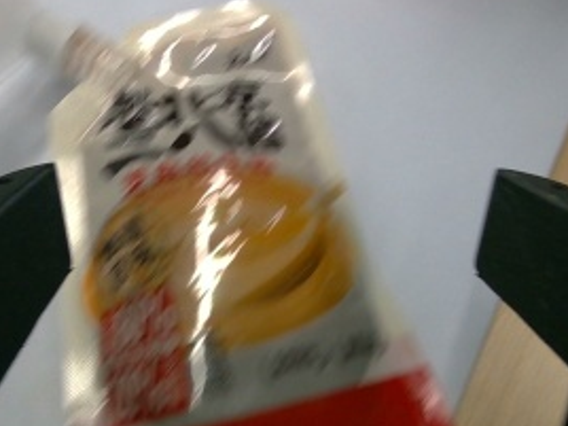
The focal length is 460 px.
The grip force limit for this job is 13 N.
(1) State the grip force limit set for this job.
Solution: The grip force limit is 13 N.
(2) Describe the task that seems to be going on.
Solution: The gripper seems to be lining up to pick up a shiny food pouch.
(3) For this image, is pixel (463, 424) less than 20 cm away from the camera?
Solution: Yes.
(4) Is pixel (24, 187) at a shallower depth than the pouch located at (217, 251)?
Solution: Yes.
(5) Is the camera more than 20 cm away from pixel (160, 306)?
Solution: No.
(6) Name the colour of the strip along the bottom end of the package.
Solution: Red.
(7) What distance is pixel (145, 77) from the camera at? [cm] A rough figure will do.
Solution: Pixel (145, 77) is at a depth of 16 cm.
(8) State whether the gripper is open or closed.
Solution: The gripper is open.
